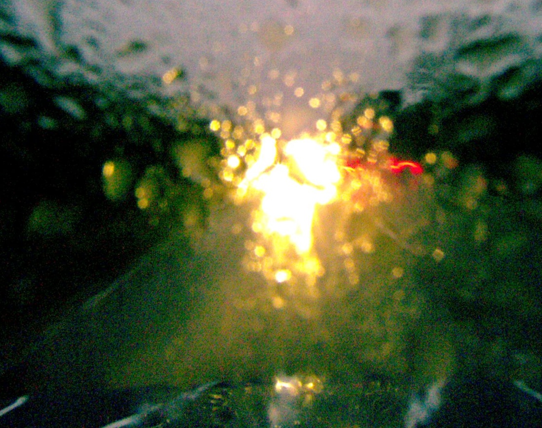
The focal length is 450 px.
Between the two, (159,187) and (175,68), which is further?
(175,68)

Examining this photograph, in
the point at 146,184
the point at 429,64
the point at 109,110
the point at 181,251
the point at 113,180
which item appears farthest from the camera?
the point at 429,64

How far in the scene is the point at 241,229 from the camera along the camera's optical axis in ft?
31.9

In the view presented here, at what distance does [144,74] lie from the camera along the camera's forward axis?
3601 cm

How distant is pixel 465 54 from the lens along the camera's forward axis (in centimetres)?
2667

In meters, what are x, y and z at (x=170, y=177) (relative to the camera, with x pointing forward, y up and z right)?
(23.63, 1.96, -5.29)

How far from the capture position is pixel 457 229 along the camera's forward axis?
8888 mm

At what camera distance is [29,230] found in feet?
52.6

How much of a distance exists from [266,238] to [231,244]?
2.72 ft

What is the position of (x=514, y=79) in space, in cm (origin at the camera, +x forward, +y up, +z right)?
(2071, 651, 1188)

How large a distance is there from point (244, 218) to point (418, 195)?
22.2ft

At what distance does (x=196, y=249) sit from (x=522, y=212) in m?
7.69

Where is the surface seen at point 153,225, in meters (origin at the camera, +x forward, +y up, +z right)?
(10.68, -0.23, -2.75)

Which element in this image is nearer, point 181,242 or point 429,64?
point 181,242

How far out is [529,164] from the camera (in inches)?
730

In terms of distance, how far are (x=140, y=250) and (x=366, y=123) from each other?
1212cm

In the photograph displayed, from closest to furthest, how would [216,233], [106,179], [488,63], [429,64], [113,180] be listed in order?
[216,233]
[106,179]
[113,180]
[488,63]
[429,64]

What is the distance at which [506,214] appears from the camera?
10312mm

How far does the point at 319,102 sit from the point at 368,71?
7.61 feet

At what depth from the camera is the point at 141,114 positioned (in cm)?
2468

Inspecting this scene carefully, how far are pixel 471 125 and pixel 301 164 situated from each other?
33.4ft

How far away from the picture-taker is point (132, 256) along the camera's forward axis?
24.9ft

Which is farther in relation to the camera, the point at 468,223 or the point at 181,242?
the point at 468,223
